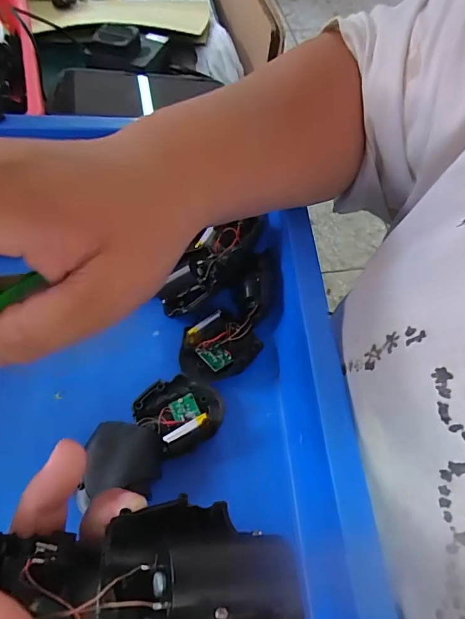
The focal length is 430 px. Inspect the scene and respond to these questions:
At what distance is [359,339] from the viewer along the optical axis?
24.0cm

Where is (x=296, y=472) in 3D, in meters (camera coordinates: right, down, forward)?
(0.043, 0.111, 0.283)

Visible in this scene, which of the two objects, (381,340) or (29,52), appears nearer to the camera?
(381,340)

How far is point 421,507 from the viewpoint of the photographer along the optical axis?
0.651 feet

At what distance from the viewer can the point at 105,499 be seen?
0.449ft

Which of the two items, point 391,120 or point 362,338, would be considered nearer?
point 362,338

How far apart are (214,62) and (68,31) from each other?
17.1 centimetres

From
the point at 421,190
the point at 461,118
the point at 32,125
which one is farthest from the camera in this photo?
the point at 32,125

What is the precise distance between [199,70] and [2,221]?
476 millimetres

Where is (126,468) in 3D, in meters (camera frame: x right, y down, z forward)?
(-0.064, 0.097, 0.252)

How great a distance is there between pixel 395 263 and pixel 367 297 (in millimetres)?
24

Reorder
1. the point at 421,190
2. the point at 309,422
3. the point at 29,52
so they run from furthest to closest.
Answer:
the point at 29,52
the point at 309,422
the point at 421,190

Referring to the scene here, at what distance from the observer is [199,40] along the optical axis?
0.543 metres

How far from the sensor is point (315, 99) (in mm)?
248

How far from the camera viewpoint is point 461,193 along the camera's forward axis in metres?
0.211

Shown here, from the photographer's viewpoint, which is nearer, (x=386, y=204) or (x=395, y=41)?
(x=395, y=41)

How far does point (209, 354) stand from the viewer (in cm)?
31.8

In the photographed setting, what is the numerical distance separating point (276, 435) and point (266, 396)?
0.029 meters

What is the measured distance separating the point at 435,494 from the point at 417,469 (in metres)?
0.013

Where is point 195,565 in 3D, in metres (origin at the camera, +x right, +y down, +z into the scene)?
(-0.010, 0.069, 0.111)

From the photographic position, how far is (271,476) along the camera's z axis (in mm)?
280

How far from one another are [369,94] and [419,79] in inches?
1.18

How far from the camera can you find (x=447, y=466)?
0.197 meters
